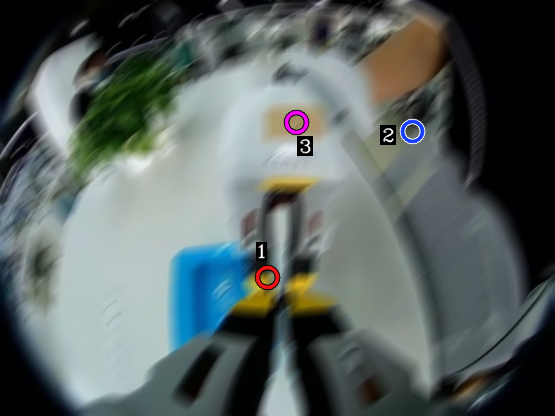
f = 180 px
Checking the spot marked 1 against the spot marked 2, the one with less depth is the spot marked 1.
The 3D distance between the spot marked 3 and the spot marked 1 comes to 12.6 cm.
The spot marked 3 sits 7.0 cm from the camera.
